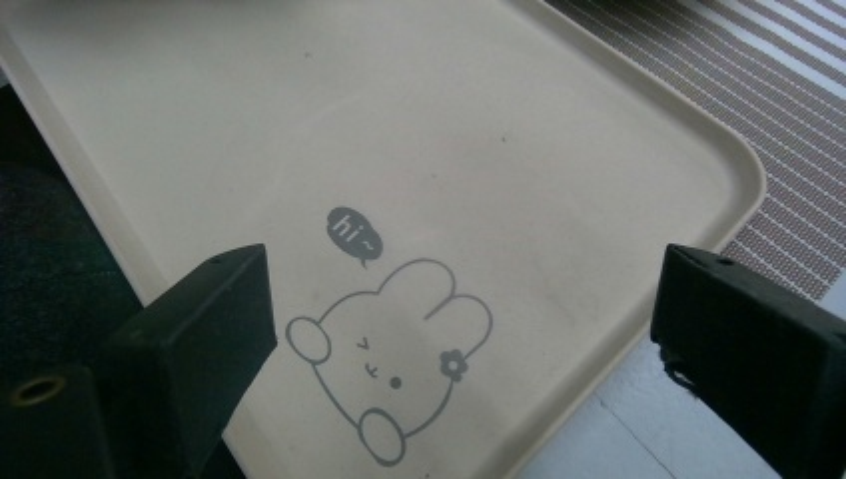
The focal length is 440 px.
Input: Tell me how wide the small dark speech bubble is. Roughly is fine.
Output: 0.02 m
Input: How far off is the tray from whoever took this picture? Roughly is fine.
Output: 0.22 m
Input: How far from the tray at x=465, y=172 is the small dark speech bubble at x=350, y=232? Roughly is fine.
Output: 0.06 m
